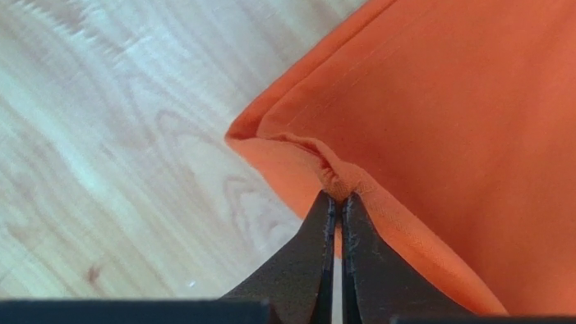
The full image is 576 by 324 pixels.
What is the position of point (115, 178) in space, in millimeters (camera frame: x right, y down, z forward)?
(-78, 7, 254)

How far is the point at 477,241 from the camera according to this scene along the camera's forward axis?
26.3 centimetres

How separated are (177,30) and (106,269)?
11.8 cm

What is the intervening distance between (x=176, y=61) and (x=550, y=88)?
176 millimetres

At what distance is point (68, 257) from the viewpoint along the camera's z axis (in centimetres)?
26.3

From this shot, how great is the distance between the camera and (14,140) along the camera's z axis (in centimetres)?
24.9

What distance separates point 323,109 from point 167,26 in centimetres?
7.8

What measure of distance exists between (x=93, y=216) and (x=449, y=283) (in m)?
0.164

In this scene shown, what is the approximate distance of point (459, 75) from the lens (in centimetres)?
24.3

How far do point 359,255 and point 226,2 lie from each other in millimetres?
165

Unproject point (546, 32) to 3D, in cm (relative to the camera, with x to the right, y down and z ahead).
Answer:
(12.2, -6.1, 23.8)

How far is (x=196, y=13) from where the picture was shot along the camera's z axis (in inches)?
9.28

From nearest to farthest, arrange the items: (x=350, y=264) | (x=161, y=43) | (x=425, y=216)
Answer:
(x=350, y=264) < (x=161, y=43) < (x=425, y=216)

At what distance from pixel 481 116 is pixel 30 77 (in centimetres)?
20.5

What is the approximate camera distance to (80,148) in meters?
0.250

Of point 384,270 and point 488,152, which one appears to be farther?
point 488,152

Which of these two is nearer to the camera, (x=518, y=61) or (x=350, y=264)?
(x=350, y=264)

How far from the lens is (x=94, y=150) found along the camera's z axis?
0.251 m

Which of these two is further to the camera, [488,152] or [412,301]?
[488,152]

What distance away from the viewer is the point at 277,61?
0.241 meters

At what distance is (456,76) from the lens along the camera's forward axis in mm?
243

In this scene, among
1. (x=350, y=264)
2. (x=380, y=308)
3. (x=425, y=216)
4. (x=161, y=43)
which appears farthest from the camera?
(x=425, y=216)

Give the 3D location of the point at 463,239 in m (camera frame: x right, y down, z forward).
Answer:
(0.089, 0.039, 0.263)
